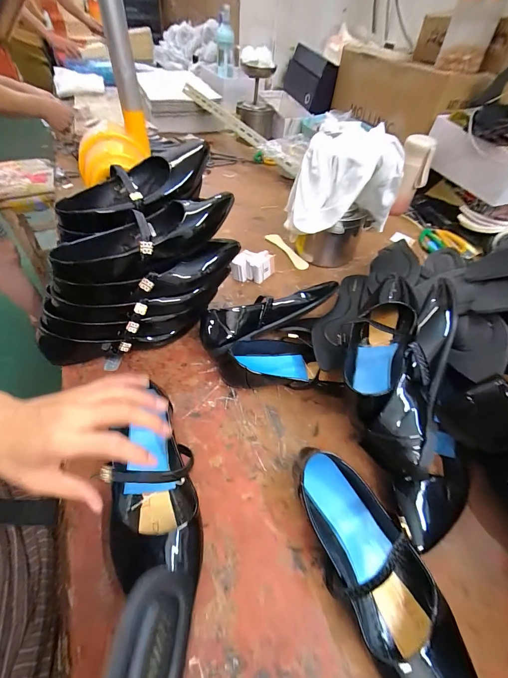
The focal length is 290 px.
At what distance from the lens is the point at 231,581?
0.283 m

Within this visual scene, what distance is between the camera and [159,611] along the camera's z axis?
175mm

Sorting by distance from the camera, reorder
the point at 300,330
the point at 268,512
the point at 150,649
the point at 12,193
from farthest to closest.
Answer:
the point at 12,193
the point at 300,330
the point at 268,512
the point at 150,649

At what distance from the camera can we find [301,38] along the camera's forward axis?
1234 mm

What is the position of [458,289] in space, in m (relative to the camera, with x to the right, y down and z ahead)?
(0.287, -0.070, 0.410)

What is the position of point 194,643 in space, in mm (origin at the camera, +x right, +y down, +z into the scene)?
(-52, 266, 255)

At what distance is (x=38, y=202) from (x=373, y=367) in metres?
1.454

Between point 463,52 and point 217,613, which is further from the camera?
point 463,52

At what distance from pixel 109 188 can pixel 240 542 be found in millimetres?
498

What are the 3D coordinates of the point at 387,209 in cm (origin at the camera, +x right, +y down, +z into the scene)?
(25.2, -24.3, 54.7)

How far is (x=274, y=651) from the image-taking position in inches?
10.00

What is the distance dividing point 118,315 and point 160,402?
170 mm

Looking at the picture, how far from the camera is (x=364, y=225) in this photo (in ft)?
1.910

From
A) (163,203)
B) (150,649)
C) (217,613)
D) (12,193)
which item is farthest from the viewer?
(12,193)

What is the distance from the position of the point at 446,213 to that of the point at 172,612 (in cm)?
94.9

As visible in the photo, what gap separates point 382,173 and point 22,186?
1.455m

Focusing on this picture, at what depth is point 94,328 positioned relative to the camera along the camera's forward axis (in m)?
0.393

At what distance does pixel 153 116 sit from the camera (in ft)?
3.487

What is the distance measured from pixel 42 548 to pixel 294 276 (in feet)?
1.845

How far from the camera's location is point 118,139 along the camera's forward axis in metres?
0.509

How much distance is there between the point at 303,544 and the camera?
30.5cm

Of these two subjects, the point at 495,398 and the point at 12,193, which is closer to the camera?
the point at 495,398

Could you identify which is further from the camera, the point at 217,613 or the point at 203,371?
the point at 203,371
